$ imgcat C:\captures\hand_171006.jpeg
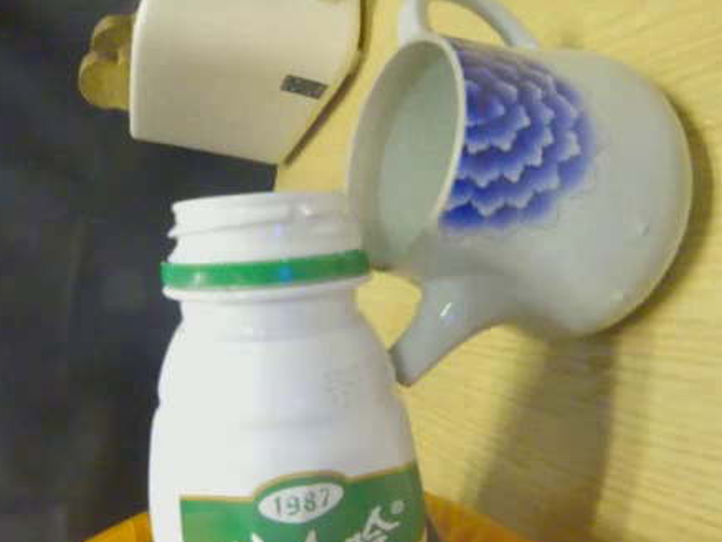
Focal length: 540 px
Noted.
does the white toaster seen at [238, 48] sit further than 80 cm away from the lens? no
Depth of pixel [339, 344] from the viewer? around 8.9 cm
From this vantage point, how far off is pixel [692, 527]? around 9.9 cm
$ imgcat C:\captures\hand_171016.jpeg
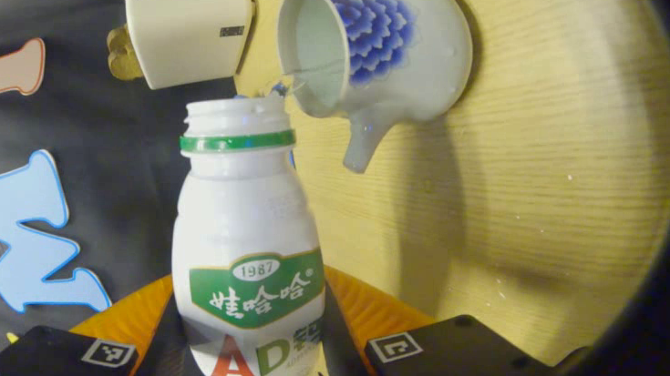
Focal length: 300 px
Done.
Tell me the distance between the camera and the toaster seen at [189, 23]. around 26.8 cm
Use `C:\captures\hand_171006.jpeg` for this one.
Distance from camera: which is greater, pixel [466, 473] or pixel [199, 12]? pixel [199, 12]
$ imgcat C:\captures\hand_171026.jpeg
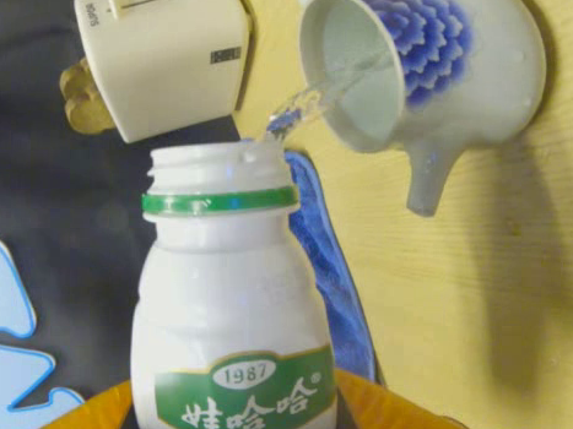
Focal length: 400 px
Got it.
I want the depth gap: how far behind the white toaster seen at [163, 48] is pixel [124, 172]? around 19.5 cm
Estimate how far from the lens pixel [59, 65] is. around 50.1 cm
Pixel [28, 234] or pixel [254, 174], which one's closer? pixel [254, 174]
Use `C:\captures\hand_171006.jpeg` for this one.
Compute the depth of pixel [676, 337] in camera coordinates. around 12.4 cm
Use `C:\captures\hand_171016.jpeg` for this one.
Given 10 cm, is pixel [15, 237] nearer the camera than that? no
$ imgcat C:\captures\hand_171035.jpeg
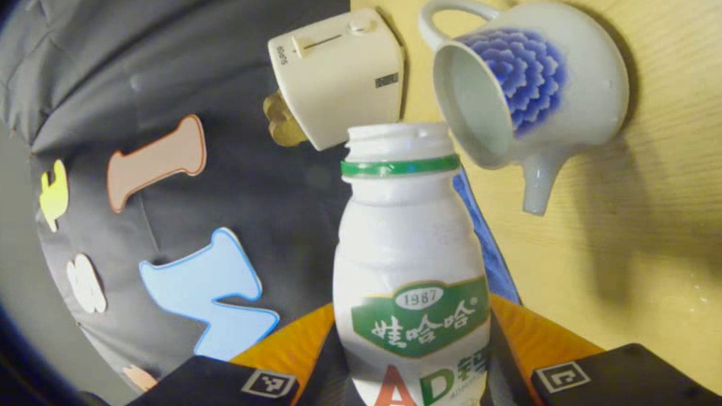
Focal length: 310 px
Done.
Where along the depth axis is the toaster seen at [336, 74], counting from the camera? around 35.2 cm
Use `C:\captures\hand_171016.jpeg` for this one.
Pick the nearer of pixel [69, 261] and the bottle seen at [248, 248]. the bottle seen at [248, 248]
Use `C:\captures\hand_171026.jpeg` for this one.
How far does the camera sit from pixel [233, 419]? around 7.7 cm
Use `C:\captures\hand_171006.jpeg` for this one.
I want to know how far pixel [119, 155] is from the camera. around 49.8 cm
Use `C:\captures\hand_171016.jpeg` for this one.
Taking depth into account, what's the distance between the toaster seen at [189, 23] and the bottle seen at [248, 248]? around 34.3 cm
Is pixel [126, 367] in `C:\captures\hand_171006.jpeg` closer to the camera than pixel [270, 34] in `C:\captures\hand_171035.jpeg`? yes
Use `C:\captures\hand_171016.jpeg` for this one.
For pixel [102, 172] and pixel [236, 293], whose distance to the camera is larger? pixel [102, 172]
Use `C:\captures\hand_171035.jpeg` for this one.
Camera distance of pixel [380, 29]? around 34.1 cm
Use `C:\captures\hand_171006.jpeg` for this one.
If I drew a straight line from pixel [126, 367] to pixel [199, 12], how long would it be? around 39.1 cm
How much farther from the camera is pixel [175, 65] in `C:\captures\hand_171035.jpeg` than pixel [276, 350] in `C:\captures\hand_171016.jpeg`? 48.4 cm
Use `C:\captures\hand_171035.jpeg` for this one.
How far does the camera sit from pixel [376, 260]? around 9.0 cm
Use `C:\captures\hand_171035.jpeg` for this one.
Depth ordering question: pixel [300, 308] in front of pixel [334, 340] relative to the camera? no
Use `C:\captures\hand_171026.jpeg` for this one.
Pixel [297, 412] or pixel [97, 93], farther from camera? pixel [97, 93]
